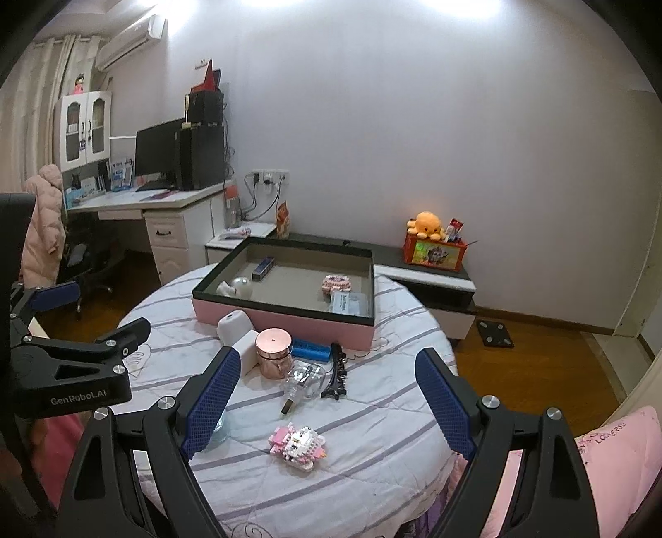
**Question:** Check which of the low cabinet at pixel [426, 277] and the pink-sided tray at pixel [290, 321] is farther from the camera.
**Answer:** the low cabinet

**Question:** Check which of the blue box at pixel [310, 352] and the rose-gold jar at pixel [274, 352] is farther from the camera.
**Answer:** the blue box

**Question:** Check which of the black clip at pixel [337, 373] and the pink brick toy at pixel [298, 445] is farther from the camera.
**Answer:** the black clip

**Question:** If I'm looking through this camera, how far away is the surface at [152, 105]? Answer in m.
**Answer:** around 1.243 m

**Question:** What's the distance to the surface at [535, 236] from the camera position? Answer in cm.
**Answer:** around 125.5 cm

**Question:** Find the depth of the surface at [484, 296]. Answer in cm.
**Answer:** around 154.3 cm

